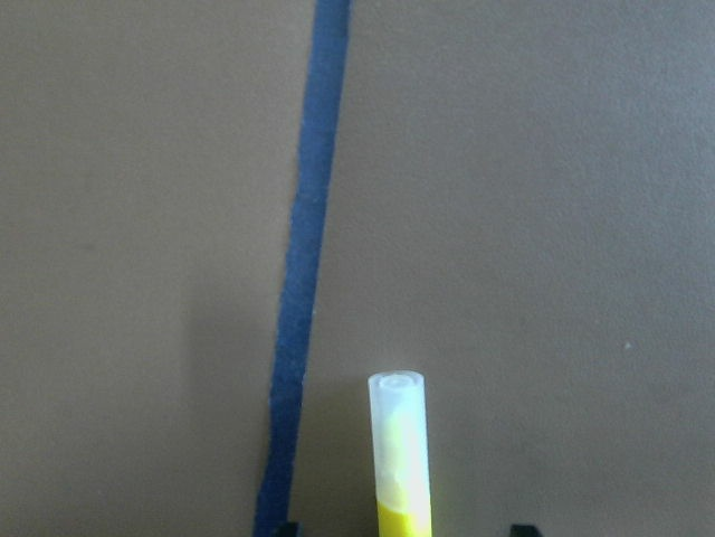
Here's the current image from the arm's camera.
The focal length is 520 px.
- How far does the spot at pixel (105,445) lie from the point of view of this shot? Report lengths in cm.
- 16.0 centimetres.
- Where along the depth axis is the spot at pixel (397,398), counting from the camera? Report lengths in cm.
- 15.0 centimetres.
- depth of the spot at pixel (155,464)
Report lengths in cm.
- 16.1 centimetres.
